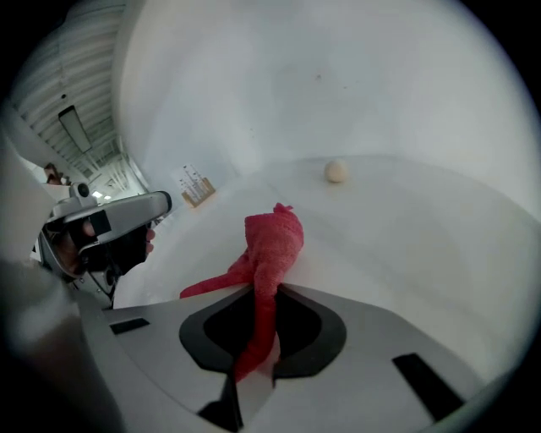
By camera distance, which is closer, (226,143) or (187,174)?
(187,174)

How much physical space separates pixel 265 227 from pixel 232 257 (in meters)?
0.083

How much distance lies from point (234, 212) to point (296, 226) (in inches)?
6.91

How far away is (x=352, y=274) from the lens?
10.5 cm

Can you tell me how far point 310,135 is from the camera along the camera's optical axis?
1.003 ft

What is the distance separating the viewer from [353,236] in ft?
0.441

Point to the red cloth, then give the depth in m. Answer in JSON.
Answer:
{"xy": [273, 240], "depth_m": 0.111}

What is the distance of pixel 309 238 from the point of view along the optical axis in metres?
0.154

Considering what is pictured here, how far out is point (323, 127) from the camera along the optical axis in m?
0.274

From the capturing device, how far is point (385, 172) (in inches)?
7.73

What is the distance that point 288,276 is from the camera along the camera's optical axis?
0.407 feet

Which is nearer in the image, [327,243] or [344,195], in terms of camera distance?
[327,243]

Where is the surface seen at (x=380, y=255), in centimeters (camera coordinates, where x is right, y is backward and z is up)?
(11.4, -10.5, -4.0)

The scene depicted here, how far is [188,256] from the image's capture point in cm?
20.5

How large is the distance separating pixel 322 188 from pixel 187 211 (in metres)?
0.427

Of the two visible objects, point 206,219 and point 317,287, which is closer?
point 317,287

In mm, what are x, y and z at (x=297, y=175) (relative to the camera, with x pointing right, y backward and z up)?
(63, -294, 101)

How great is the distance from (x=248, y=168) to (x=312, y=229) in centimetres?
42.4
